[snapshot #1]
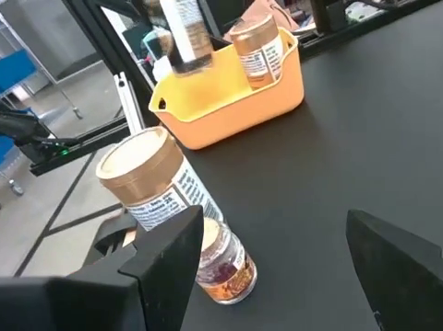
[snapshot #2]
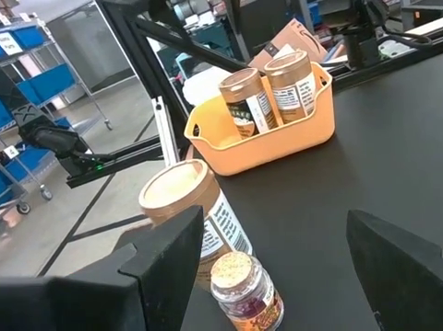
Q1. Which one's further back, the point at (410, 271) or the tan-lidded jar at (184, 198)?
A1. The tan-lidded jar at (184, 198).

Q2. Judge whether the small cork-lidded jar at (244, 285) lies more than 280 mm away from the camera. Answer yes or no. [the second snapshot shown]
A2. No.

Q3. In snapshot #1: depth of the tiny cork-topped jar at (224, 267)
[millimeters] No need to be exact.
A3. Around 198 mm.

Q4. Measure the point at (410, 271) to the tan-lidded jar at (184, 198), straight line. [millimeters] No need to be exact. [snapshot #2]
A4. Around 161 mm.

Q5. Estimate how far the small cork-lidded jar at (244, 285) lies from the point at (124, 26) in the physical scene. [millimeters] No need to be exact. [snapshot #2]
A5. Around 438 mm.

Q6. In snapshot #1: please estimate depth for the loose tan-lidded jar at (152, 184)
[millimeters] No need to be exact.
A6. Around 210 mm.

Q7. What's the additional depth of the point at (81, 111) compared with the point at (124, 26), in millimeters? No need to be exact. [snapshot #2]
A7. Around 4631 mm.

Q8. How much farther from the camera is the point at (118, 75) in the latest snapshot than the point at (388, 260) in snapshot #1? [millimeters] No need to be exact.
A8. 5490 mm.

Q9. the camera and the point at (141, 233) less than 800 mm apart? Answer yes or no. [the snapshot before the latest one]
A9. Yes.

